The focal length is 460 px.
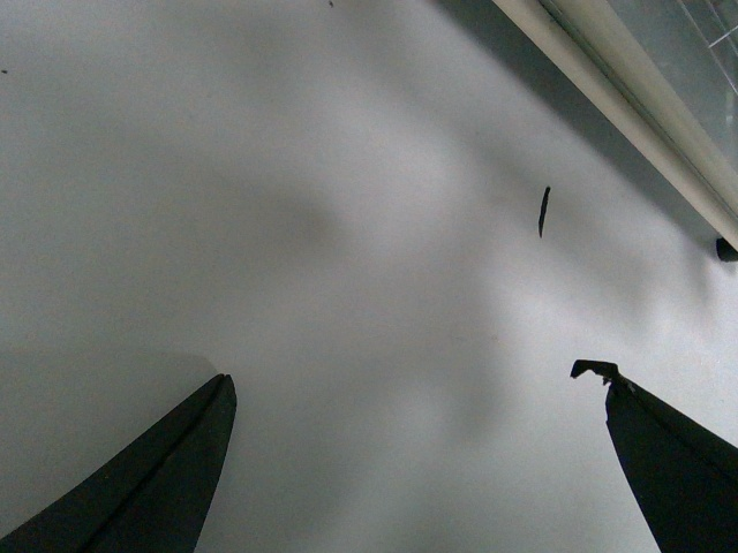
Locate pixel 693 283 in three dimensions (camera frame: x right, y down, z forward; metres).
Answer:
(0.195, 0.000, 0.274)

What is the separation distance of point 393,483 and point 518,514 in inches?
2.25

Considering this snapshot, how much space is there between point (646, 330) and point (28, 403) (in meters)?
0.249

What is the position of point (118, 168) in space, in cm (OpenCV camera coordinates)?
(-5.1, -2.3, 9.2)

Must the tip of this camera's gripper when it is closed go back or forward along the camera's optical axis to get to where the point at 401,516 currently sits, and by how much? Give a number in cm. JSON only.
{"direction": "forward", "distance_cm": 2.4}

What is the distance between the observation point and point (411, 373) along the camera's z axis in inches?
5.24

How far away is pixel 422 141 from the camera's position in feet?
0.469

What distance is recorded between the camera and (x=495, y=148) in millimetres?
165

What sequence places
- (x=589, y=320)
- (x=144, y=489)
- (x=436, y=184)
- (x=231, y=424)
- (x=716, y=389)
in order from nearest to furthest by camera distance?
(x=144, y=489)
(x=231, y=424)
(x=436, y=184)
(x=589, y=320)
(x=716, y=389)

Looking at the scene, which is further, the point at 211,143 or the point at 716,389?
the point at 716,389

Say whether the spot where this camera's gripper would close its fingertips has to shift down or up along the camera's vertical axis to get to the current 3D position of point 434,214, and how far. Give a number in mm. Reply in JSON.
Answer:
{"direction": "up", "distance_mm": 43}

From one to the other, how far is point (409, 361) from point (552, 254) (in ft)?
0.280

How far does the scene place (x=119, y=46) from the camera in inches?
3.68

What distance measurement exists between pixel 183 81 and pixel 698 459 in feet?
0.401

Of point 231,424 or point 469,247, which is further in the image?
point 469,247

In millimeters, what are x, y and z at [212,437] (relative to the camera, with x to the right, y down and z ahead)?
(-29, 29, 86)

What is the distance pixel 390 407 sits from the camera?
12.7 cm

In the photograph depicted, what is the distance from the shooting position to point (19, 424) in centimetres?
8.1

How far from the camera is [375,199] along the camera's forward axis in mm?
130

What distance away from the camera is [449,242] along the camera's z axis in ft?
0.483

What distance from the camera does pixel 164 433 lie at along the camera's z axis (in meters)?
0.078

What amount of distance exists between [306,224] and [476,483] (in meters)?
0.097

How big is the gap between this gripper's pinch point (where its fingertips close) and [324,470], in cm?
3.4

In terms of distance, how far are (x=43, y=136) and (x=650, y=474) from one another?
0.129 meters

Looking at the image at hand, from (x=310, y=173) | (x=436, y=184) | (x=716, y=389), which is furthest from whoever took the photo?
(x=716, y=389)

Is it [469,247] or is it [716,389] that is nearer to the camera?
[469,247]

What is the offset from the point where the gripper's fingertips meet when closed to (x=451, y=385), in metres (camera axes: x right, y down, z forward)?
(0.017, 0.010, 0.041)
